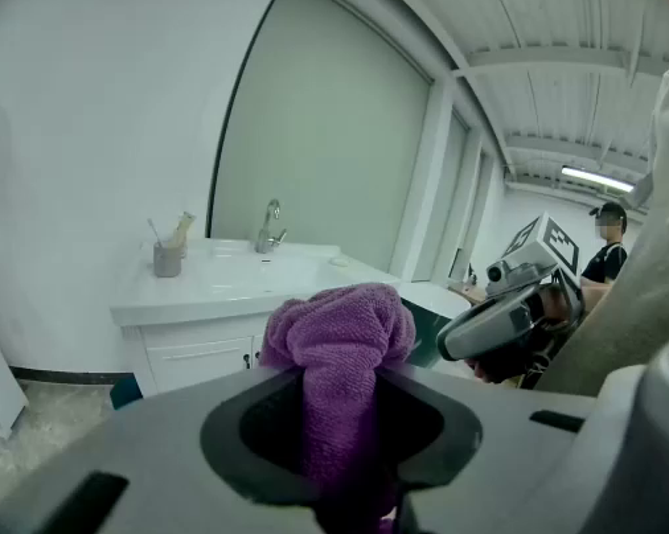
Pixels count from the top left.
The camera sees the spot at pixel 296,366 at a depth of 0.09 meters.
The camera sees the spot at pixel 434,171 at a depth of 1.58 meters.
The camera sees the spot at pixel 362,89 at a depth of 1.09 meters.
